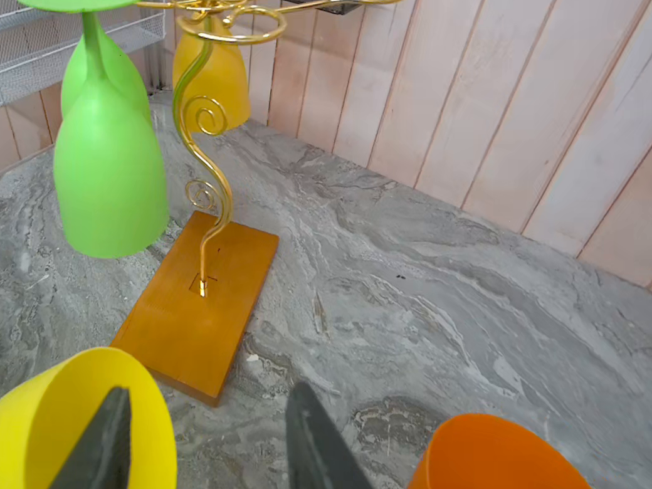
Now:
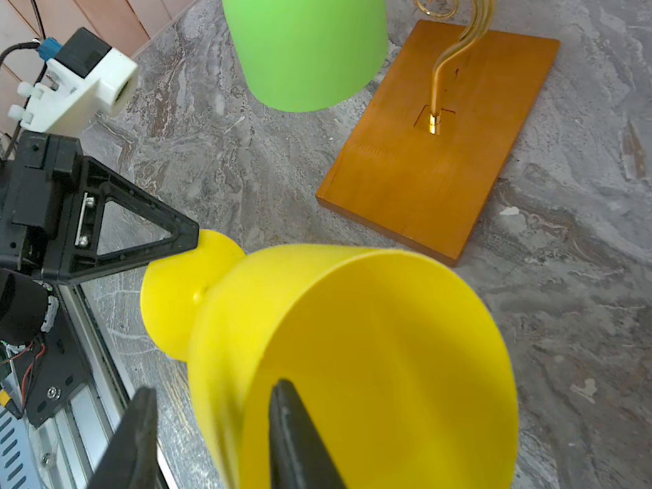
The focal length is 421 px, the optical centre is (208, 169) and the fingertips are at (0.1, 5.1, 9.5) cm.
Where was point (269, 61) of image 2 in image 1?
[87, 218]
